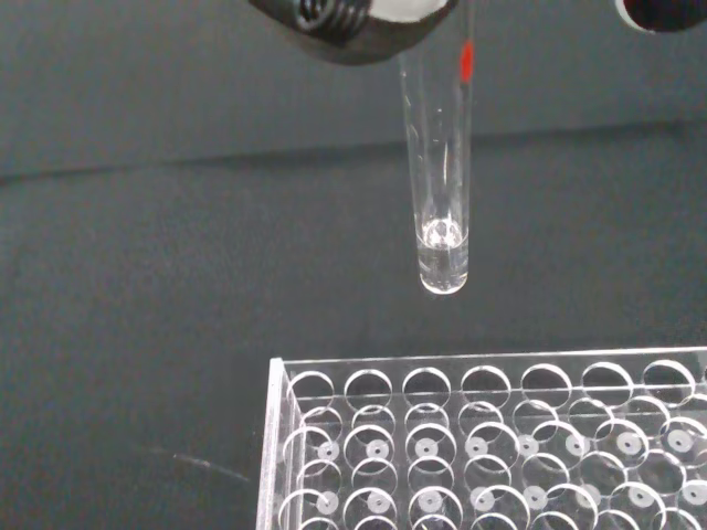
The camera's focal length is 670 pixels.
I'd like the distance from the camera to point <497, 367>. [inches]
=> Approximately 11.1 inches.
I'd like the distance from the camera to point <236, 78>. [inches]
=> Approximately 20.0 inches.
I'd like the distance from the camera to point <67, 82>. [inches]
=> Approximately 20.5 inches.
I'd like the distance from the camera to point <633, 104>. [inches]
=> Approximately 18.1 inches.
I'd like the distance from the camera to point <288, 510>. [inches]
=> Approximately 11.0 inches.
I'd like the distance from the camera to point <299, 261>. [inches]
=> Approximately 15.9 inches.
